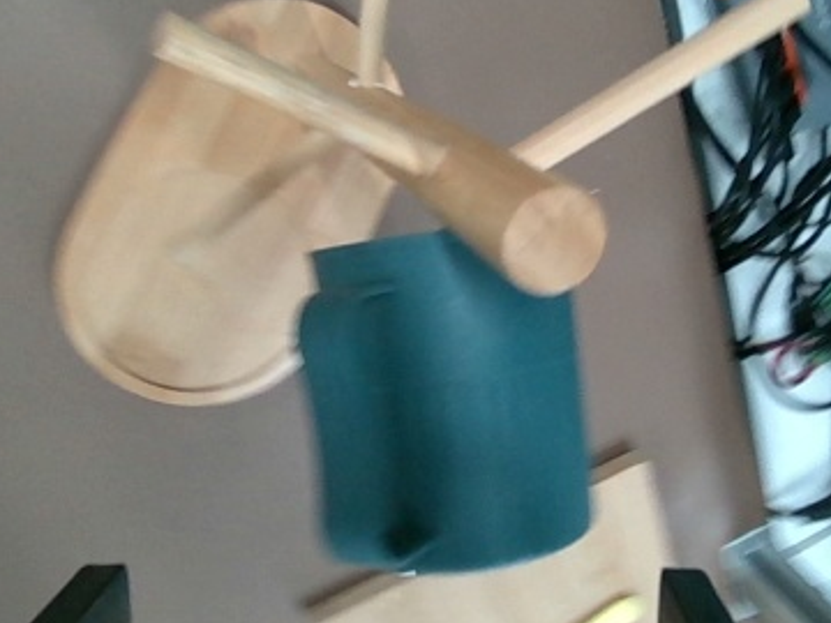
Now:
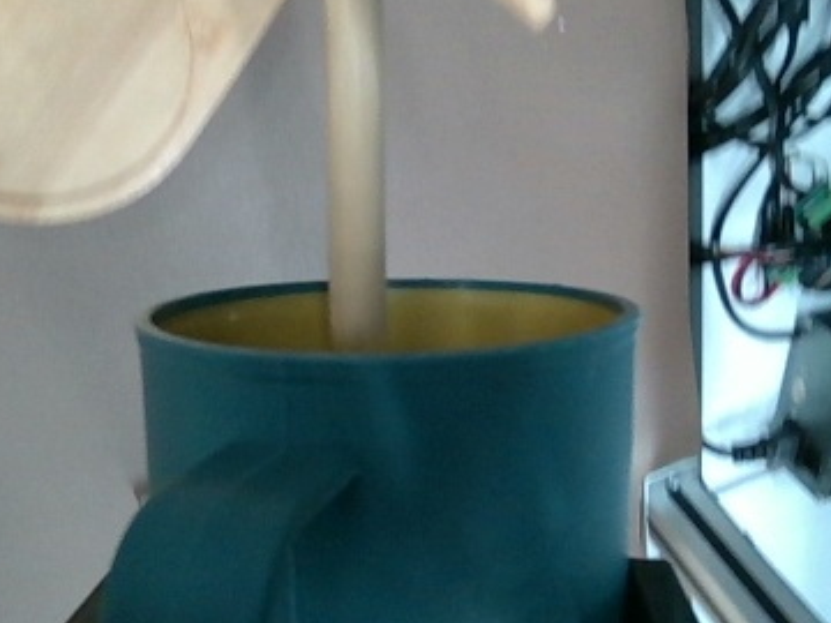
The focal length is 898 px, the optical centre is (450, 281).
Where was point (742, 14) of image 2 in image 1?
[738, 159]
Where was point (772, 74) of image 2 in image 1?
[773, 198]
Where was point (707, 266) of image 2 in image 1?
[748, 358]
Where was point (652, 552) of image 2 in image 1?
[741, 613]
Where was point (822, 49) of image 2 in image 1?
[812, 172]
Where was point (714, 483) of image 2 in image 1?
[785, 544]
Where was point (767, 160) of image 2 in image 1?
[783, 265]
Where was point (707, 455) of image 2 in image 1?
[775, 521]
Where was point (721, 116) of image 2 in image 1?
[737, 236]
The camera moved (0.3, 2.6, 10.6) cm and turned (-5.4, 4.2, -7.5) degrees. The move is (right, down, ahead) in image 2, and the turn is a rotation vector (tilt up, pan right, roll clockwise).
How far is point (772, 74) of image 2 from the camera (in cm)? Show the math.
Same point in image 1: (773, 198)
Lens distortion: small
Without the rotation = (773, 198) rotated by (5.4, -4.2, 7.5) degrees = (717, 153)
Disparity in y = 153 - 74 = 79 px
Pixels from centre = 153 - 281 = -128 px
Depth = (focal length * move down - pixels from centre * move ahead) / disparity = (898 * 2.6 - (-128) * 10.6) / 79 = (2334.8 - (-1356.8)) / 79 = 3691.6 / 79 = 46.7 cm
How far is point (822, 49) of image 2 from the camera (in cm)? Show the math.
Same point in image 1: (812, 172)
Lens distortion: small
Without the rotation = (812, 172) rotated by (5.4, -4.2, 7.5) degrees = (758, 133)
Disparity in y = 133 - 49 = 84 px
Pixels from centre = 133 - 281 = -148 px
Depth = (focal length * move down - pixels from centre * move ahead) / disparity = (898 * 2.6 - (-148) * 10.6) / 84 = (2334.8 - (-1568.8)) / 84 = 3903.6 / 84 = 46.5 cm
